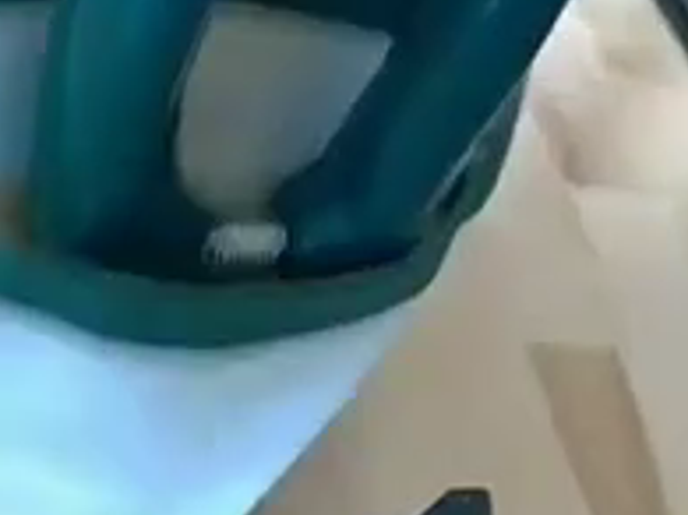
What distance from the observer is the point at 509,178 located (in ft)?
1.19

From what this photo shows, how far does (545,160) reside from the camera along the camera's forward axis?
1.240ft

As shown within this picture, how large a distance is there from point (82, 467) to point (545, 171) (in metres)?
0.23

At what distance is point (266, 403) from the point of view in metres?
0.17

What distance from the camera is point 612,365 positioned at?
31.5 cm

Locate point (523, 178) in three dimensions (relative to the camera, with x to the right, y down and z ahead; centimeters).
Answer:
(5.9, -2.5, 36.7)

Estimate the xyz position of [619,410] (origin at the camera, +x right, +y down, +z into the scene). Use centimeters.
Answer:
(7.5, 4.2, 30.3)

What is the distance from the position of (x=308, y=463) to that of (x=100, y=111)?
144 millimetres

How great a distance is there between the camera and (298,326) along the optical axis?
0.15m

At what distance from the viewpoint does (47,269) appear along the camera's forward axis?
0.14 meters

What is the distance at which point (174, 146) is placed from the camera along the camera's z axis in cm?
13.6

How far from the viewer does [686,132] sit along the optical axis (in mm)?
427

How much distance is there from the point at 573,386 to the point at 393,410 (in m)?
0.06

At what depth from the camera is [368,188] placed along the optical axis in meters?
0.14

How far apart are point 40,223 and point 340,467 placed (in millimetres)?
133

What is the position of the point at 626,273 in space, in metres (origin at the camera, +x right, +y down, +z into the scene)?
(0.088, 0.005, 0.348)

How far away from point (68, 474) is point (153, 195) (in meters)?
0.06

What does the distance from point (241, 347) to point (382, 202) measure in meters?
0.03
